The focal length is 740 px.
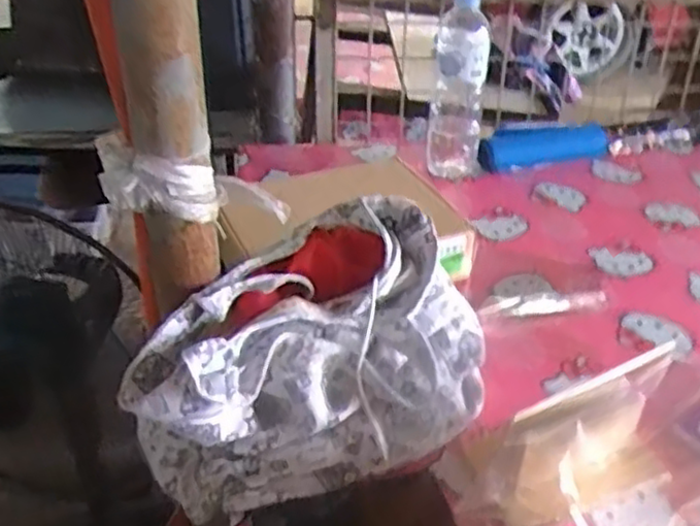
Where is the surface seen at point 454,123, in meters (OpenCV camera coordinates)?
(0.162, -0.217, 1.142)

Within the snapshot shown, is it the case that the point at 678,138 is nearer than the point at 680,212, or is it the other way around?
the point at 680,212

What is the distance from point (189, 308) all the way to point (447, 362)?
243 mm

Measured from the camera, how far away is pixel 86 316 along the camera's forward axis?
3.437 feet

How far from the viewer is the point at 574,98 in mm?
1500

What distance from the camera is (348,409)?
630 millimetres

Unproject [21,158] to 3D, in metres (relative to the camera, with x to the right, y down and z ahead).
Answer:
(-0.660, -0.210, 1.513)

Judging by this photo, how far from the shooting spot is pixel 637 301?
86.3 cm

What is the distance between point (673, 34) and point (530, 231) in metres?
0.486

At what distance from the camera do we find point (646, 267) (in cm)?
92.5

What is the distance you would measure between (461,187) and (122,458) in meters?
0.893

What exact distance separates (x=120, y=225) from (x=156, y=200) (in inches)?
64.63

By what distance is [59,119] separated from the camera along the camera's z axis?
1471 mm

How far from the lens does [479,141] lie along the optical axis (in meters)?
1.109

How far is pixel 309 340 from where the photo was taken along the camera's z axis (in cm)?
62.0

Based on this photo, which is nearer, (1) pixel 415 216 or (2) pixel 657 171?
(1) pixel 415 216

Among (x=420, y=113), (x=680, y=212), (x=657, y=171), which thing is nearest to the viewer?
(x=680, y=212)

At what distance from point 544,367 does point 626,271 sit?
22.6 cm

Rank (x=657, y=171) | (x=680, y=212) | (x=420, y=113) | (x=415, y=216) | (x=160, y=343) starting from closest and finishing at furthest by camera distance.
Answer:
1. (x=160, y=343)
2. (x=415, y=216)
3. (x=680, y=212)
4. (x=657, y=171)
5. (x=420, y=113)

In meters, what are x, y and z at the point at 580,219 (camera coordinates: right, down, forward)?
(0.323, -0.061, 1.020)

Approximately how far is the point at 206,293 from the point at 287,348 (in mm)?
81

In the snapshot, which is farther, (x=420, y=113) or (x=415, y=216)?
(x=420, y=113)

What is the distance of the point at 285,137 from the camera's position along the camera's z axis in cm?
126.2
